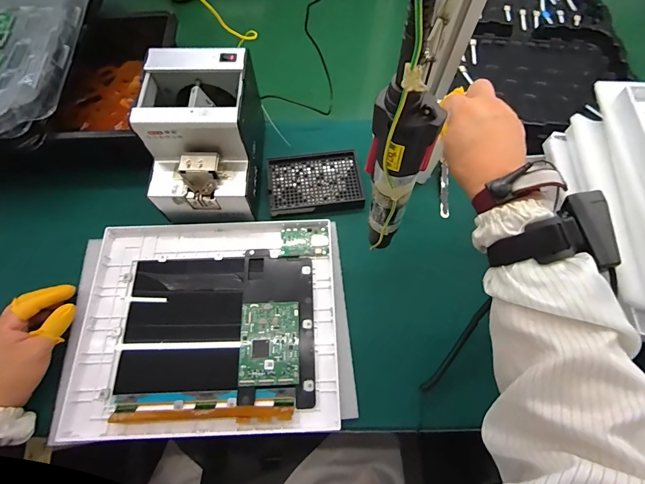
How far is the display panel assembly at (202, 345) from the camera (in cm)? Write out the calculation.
Edge pixels: (64, 356), (352, 356)
Actual span: about 36.7 cm
Span in pixels = 352 - 64 = 288 px
Focal length: about 340 px
Distance = focal length * actual span / span in pixels = 340 * 36.7 / 288 = 43.3 cm
